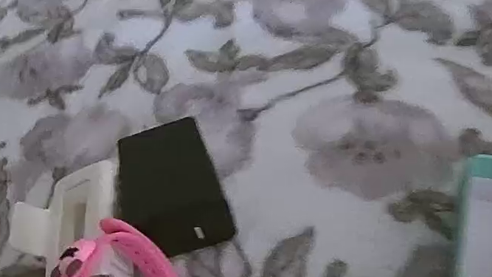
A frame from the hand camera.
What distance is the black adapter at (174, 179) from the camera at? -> The depth is 7 in.
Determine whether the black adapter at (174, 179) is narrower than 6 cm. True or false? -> true
